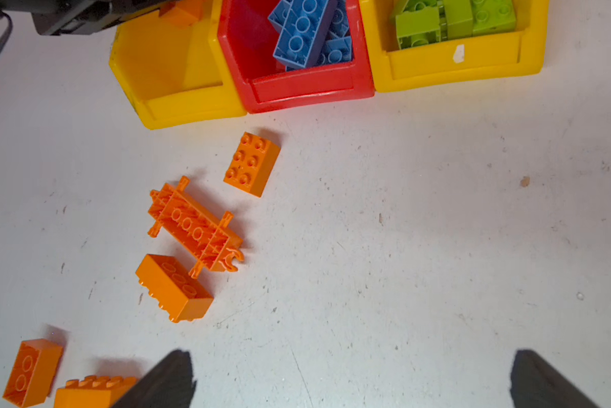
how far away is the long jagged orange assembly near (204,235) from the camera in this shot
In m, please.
Approx. 0.305 m
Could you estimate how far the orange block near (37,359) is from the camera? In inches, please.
Approx. 12.9 in
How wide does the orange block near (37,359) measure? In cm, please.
Approx. 4.0 cm
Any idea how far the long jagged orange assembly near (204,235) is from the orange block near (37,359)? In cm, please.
Approx. 20.5 cm
